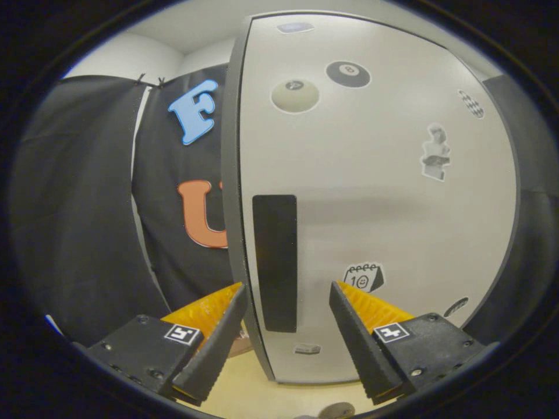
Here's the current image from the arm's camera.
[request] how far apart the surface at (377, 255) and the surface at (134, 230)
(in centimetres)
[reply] 94.1 cm
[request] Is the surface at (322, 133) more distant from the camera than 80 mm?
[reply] yes
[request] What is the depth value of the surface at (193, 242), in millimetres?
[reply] 698 mm
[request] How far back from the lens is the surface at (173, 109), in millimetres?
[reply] 700 mm
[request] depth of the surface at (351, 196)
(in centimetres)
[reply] 15.7 cm
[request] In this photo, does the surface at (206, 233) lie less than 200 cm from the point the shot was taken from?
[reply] yes
